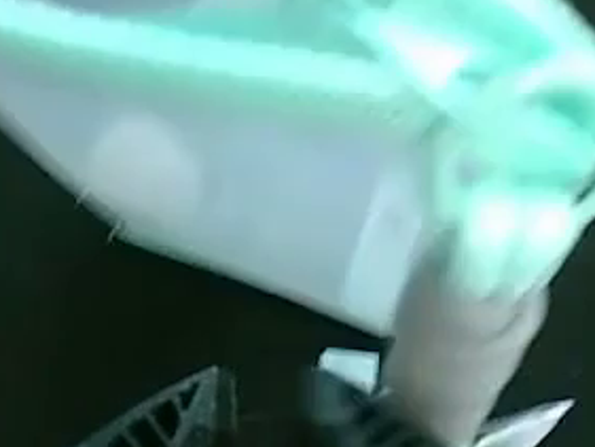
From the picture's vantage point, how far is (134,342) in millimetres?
296

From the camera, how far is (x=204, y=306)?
30.4cm

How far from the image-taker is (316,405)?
0.411 ft

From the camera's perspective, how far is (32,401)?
11.20 inches

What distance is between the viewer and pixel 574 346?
0.298 m

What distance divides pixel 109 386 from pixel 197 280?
0.148ft

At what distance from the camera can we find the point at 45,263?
0.310 metres

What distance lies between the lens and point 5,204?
0.322 m

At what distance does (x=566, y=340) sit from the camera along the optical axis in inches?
11.79

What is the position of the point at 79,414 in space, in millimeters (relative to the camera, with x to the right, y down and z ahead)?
(-65, 57, 283)

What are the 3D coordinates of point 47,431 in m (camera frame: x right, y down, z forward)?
(-0.074, 0.061, 0.279)

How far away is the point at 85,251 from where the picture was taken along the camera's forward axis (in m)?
0.313

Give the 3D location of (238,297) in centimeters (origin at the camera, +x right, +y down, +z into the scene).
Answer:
(-1.9, 2.4, 30.6)
